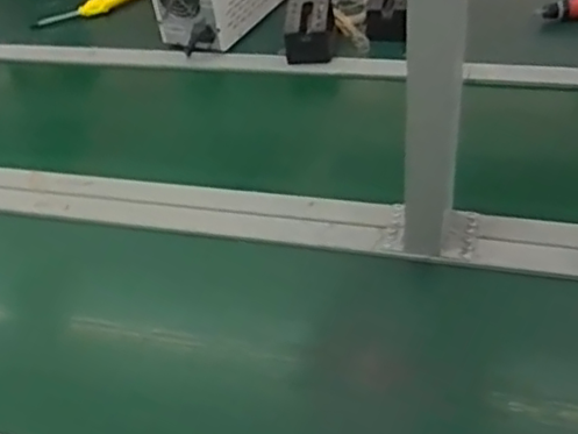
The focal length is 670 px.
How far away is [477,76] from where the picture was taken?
1020 millimetres

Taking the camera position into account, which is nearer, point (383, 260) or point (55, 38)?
point (383, 260)

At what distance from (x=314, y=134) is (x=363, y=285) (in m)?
0.42

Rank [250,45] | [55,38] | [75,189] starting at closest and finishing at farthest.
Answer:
1. [75,189]
2. [250,45]
3. [55,38]

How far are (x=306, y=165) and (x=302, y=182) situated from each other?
0.088ft

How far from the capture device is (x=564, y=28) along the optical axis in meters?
1.09

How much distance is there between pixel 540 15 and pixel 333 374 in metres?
0.71

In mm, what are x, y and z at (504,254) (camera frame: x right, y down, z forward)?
(235, 41, 726)

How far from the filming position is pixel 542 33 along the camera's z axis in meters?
1.10

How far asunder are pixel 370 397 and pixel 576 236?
292mm

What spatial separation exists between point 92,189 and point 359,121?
16.45 inches

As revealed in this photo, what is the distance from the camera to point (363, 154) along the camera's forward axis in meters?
1.06

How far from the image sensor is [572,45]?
107.6 centimetres

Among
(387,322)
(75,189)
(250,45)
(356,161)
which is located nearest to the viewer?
(387,322)

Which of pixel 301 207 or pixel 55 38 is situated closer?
pixel 301 207

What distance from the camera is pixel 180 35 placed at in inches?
46.81

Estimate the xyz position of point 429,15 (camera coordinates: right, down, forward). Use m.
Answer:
(0.117, -0.165, 0.576)

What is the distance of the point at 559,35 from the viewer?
109.1cm

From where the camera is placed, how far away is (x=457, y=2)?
576 mm

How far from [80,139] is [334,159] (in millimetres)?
587

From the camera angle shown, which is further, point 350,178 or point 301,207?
point 350,178

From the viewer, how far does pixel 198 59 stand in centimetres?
117.9

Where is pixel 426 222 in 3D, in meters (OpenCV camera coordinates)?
(0.144, 0.007, 0.701)
